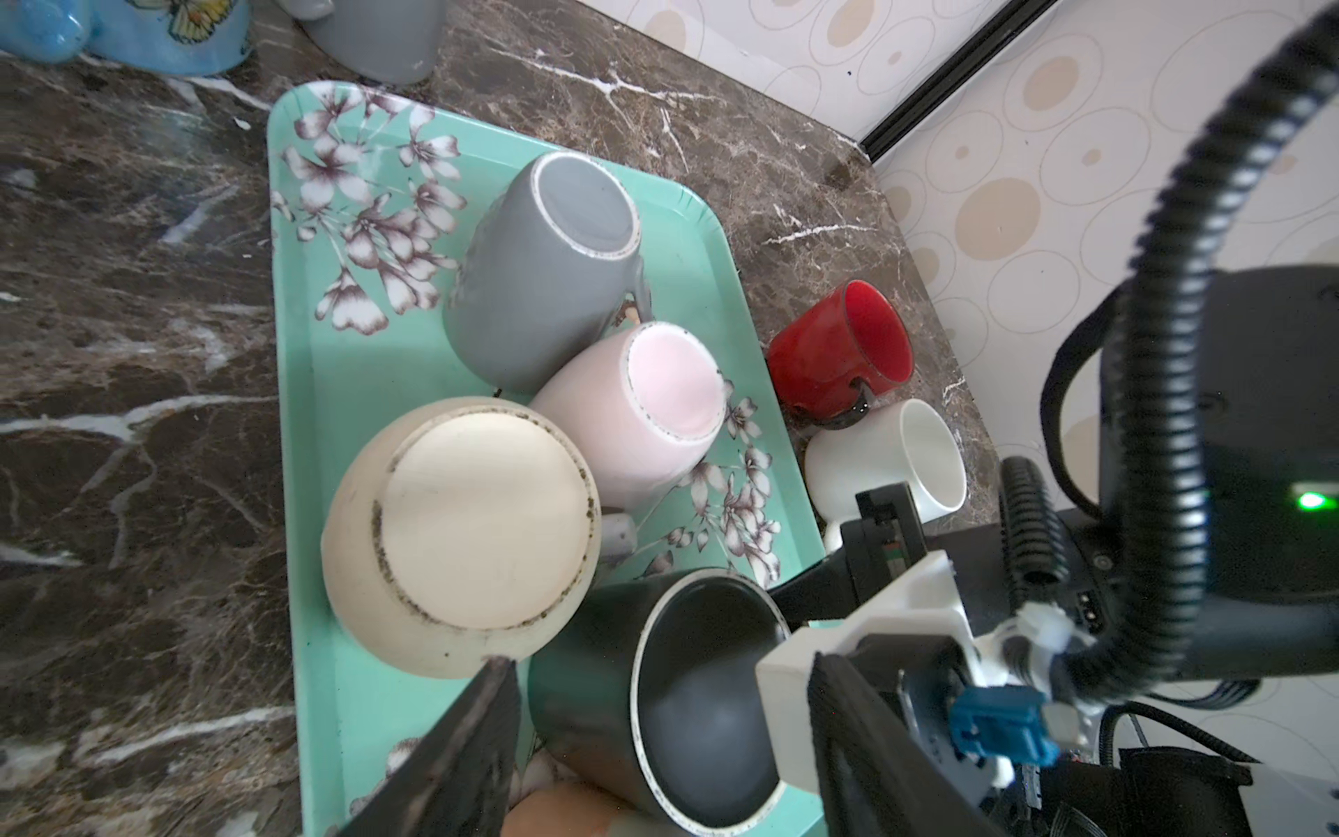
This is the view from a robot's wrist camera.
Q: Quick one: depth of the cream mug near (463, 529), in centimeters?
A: Approximately 14.0 cm.
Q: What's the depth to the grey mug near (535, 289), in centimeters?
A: Approximately 20.4 cm.
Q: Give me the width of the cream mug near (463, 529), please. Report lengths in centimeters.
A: Approximately 7.9 cm.
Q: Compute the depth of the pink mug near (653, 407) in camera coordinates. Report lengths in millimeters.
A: Approximately 184 mm.
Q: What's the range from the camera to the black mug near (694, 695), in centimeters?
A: Approximately 16.2 cm.
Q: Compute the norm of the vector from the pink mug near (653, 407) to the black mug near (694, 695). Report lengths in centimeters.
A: Approximately 9.7 cm.
